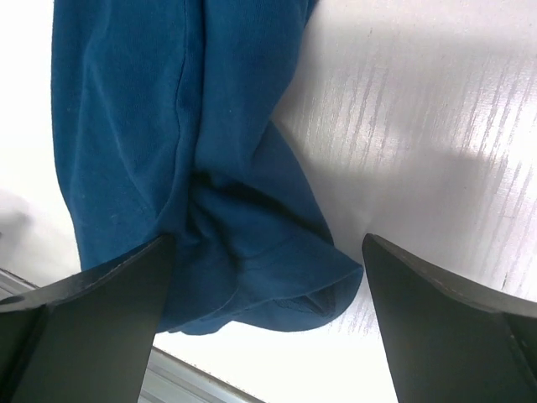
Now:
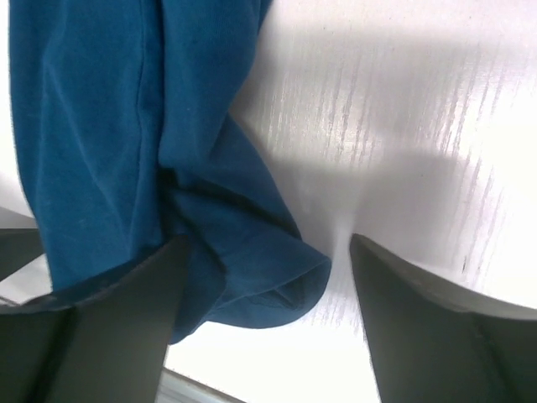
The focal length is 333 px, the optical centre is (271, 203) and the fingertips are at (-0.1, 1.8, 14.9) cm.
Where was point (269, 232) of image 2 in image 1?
[301, 237]
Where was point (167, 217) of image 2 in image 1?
[193, 215]
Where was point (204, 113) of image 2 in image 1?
[247, 117]
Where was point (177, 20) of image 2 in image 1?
[224, 22]
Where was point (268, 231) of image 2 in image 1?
[300, 236]
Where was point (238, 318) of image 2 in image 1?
[265, 320]
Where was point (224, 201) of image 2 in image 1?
[259, 205]
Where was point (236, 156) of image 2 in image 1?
[274, 160]
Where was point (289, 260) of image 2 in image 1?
[321, 267]
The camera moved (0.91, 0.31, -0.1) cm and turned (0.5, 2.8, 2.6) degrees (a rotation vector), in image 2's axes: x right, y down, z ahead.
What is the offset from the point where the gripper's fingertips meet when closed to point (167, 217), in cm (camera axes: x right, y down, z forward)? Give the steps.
Match in image 1: (193, 215)
Lens distortion: small
Without the rotation = (193, 215) rotated by (-0.5, -2.8, -2.6) degrees = (176, 222)
Parallax in x = 176 - 167 = 9 px, too small to triangulate
Depth by eye ≈ 15.6 cm
Right of the camera = (x - centre x) · depth / focal length = (167 - 271) · 15.6 / 333 = -4.9 cm
Down from the camera = (y - centre y) · depth / focal length = (217 - 203) · 15.6 / 333 = 0.7 cm
Offset = (right, down, depth) - fingertips = (-4.9, 0.7, 15.6) - (-0.1, 1.8, 14.9) = (-4.8, -1.1, 0.7) cm
Between the fingers? maybe
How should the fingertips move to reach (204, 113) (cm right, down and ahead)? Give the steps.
Match in image 1: (247, 117)
Lens distortion: small
Without the rotation = (247, 117) rotated by (-0.5, -2.8, -2.6) degrees = (227, 121)
Parallax in x = 227 - 204 = 23 px
Pixels from centre = 227 - 271 = -44 px
Depth = (focal length · move right - pixels from centre · move ahead) / parallax = (333 · 0.91 - (-44) · (-0.1)) / 23 = (303.03 - 4.4) / 23 = 298.63 / 23 = 13.0 cm
Right of the camera = (x - centre x) · depth / focal length = (204 - 271) · 13.0 / 333 = -2.6 cm
Down from the camera = (y - centre y) · depth / focal length = (113 - 203) · 13.0 / 333 = -3.5 cm
Offset = (right, down, depth) - fingertips = (-2.6, -3.5, 13.0) - (-0.1, 1.8, 14.9) = (-2.5, -5.3, -1.9) cm
Between the fingers? no
